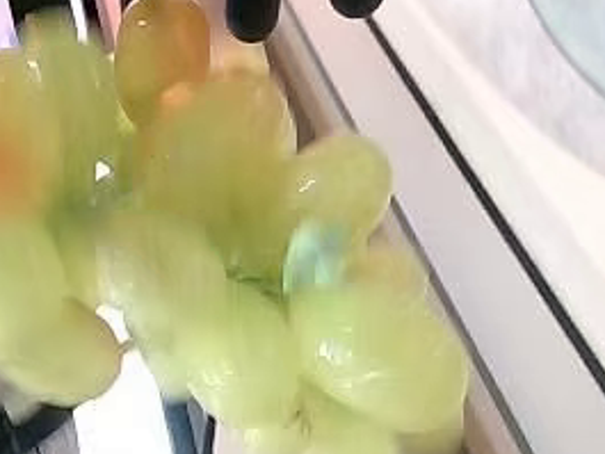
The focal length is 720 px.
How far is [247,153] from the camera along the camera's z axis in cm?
12.3

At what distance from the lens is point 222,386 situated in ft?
0.411

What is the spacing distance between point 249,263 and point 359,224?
21 millimetres

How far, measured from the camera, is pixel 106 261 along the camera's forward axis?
12.4 centimetres

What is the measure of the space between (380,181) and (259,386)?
0.042 meters

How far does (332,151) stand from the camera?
5.03 inches

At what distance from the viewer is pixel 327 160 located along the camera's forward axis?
4.99 inches

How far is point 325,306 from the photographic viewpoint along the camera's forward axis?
12.6cm

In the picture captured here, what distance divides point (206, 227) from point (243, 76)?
2.9 centimetres

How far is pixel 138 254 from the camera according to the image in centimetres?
12.3

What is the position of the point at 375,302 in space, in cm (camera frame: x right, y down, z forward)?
(1.2, 1.3, 12.6)

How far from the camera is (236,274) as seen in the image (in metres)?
0.129

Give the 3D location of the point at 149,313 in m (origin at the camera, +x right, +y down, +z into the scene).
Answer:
(-0.027, 0.015, 0.123)

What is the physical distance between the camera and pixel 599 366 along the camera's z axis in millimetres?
1497

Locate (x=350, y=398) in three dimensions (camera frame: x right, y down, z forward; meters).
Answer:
(0.008, 0.029, 0.126)

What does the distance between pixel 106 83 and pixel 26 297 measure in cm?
4.4
